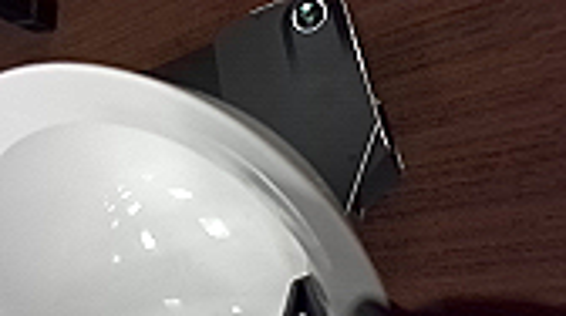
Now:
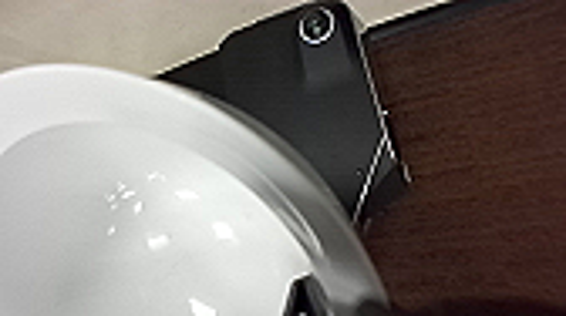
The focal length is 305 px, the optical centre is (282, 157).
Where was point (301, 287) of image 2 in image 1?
on the gripper
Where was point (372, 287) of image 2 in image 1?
on the gripper
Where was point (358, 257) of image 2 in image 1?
on the gripper
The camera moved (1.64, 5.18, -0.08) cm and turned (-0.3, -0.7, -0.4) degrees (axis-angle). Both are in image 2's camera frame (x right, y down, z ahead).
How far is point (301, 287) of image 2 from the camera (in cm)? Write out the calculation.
Same point in image 1: it moves with the camera, so can't triangulate
Estimated depth ~ 11.6 cm
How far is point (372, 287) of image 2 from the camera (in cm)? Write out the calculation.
Same point in image 1: it moves with the camera, so can't triangulate
Estimated depth ~ 11.6 cm
